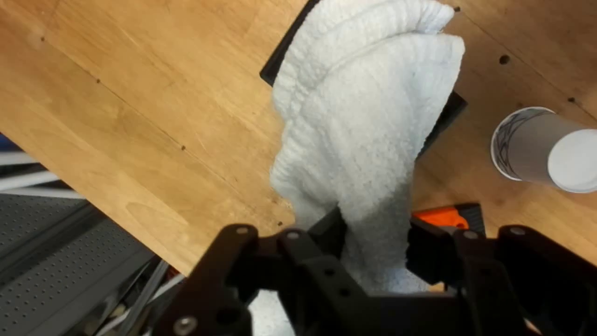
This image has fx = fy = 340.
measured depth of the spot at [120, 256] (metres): 1.13
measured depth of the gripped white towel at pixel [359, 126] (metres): 0.14
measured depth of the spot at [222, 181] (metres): 0.43
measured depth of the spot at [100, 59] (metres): 0.42
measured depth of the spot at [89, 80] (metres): 0.43
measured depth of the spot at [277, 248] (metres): 0.12
